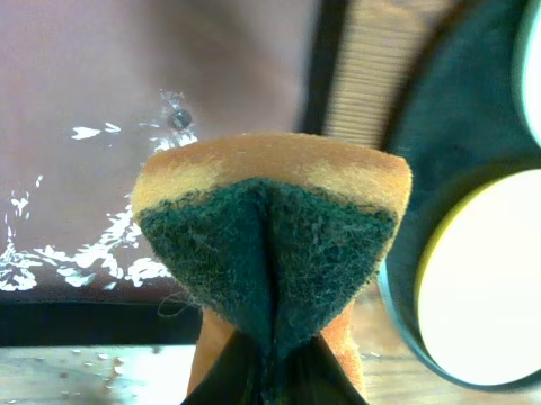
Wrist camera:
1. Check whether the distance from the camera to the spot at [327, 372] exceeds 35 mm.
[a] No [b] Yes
[b] Yes
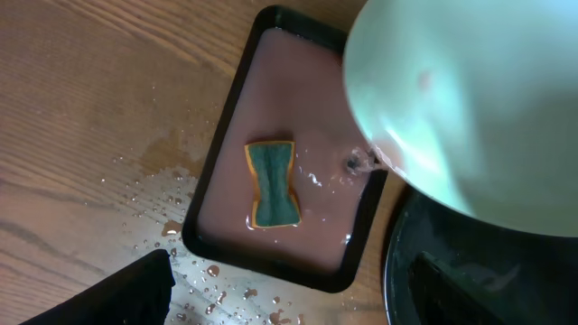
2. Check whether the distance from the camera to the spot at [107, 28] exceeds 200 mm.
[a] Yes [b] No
[a] Yes
